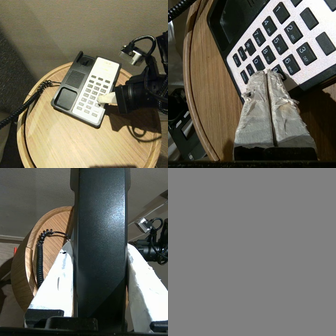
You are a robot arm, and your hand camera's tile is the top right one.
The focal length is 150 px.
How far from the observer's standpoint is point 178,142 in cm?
50.1

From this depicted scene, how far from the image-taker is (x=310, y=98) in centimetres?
15.5

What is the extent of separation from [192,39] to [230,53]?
16.0cm

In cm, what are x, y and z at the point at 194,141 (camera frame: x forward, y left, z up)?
(47.1, 18.4, -18.4)

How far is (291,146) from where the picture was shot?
2.65 inches

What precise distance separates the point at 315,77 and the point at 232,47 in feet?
0.34

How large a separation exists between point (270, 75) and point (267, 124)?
4.2 centimetres

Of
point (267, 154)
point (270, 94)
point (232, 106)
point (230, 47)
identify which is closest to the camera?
point (267, 154)

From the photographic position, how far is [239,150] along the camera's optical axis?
6.8cm

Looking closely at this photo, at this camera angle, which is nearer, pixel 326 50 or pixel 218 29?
pixel 326 50

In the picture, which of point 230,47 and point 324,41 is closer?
point 324,41

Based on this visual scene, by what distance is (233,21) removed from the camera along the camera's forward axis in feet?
0.62

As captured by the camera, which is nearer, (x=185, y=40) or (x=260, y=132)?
(x=260, y=132)

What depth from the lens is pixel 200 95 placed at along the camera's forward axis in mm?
296

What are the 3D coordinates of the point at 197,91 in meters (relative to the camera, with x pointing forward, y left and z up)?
(0.302, 0.110, -0.015)

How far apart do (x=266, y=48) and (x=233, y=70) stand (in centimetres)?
6.1

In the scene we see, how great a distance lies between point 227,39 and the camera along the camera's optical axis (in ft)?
0.67

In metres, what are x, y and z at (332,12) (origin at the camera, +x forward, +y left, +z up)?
(0.097, -0.053, 0.047)

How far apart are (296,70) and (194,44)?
0.24 metres

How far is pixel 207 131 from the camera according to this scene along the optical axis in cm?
28.7

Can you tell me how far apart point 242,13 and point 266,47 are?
2.00 inches

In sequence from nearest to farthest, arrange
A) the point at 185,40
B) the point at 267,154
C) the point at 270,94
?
the point at 267,154, the point at 270,94, the point at 185,40

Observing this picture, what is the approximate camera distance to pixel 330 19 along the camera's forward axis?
0.324 ft
